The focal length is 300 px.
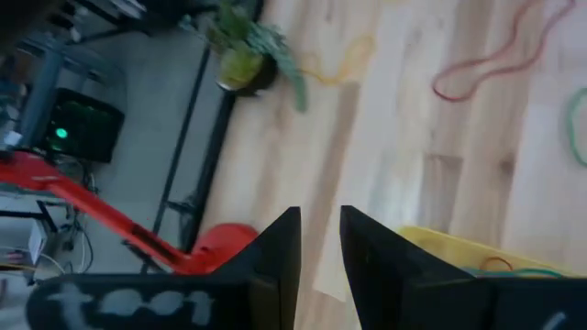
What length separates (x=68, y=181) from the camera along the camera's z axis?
346 millimetres

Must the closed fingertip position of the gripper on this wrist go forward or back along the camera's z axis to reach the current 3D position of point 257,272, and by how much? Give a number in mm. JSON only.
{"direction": "back", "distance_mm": 49}

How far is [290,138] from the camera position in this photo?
0.433 m

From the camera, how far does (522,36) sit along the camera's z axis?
299 millimetres

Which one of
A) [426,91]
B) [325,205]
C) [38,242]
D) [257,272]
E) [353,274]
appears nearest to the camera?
[257,272]

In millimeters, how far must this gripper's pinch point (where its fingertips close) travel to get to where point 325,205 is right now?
273

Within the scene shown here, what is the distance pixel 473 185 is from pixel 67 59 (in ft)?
11.166

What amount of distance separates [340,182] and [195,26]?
2.216 meters

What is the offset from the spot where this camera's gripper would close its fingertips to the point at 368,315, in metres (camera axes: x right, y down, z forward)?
(0.009, 0.020, -0.031)

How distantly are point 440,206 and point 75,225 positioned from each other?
10.175ft

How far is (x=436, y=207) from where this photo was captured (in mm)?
309

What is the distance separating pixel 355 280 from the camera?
87 millimetres

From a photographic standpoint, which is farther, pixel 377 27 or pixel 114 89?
pixel 114 89

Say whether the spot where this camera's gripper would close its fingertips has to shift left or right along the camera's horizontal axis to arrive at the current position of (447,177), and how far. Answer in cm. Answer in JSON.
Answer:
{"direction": "right", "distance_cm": 14.9}

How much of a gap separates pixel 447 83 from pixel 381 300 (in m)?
0.325

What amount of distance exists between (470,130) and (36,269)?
3518 millimetres

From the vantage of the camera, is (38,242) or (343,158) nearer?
(343,158)

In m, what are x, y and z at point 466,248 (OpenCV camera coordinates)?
(0.166, 0.078, 0.286)

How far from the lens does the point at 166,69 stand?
7.500 ft

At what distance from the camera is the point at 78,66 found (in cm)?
269.7

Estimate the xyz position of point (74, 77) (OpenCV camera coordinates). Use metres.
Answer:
(-2.049, -0.841, 2.729)

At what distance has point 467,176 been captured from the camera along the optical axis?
0.299 metres

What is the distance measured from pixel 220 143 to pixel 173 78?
77.59 inches

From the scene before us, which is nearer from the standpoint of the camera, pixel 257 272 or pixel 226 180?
pixel 257 272

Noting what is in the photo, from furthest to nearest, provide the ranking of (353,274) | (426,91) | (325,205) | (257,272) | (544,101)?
(325,205), (426,91), (544,101), (353,274), (257,272)

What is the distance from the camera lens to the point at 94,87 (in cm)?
287.0

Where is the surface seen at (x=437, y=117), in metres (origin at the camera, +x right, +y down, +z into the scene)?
(0.158, -0.056, 0.327)
